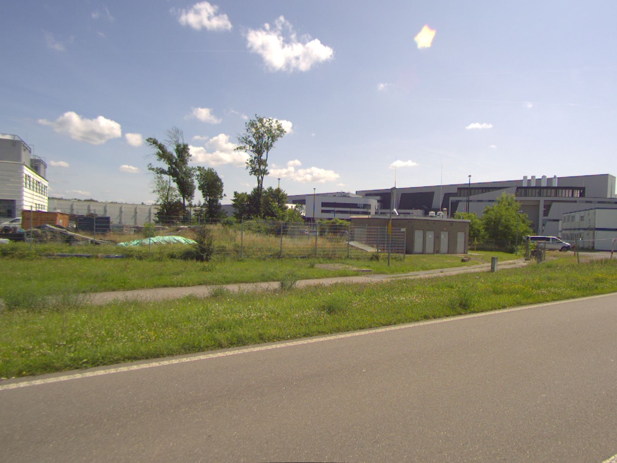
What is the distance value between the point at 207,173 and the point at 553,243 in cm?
5896

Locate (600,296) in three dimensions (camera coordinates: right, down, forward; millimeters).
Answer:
(7340, 1572, 9600)

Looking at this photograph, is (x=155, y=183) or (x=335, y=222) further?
(x=155, y=183)

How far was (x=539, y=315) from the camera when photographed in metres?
7.32

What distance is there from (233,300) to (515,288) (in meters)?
7.22

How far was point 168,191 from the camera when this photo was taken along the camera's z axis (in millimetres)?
77082

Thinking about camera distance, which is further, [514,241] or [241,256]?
[514,241]

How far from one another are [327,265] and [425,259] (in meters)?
12.1

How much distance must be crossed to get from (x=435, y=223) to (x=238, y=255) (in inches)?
864

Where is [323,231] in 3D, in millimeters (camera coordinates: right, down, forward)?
(1469, 23, 38128)

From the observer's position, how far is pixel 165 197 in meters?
78.1

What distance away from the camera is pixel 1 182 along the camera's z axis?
52.6m

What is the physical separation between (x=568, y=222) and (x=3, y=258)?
72.6 metres

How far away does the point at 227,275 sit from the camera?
16.4 m

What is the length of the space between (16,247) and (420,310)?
18.1 meters

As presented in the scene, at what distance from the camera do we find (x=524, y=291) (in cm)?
937

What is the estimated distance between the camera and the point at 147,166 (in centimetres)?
6651

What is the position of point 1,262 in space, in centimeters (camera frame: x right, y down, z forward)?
(-1196, 117, 1463)

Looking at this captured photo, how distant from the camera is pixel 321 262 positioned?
911 inches

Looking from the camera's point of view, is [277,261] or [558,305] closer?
[558,305]

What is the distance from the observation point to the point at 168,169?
230 feet

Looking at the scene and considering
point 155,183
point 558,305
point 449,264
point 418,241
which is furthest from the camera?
point 155,183

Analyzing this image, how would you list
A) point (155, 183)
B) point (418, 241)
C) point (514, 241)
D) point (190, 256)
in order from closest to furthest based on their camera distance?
point (190, 256) → point (418, 241) → point (514, 241) → point (155, 183)
